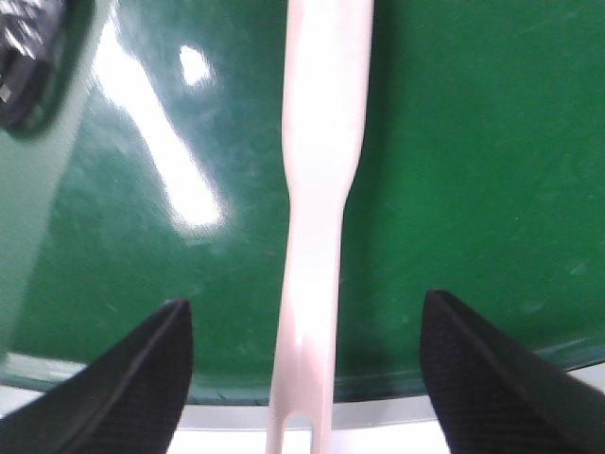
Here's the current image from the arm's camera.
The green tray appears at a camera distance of 26 cm.
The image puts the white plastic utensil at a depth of 21 cm.
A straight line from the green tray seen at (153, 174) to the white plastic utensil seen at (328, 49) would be 12 cm long.
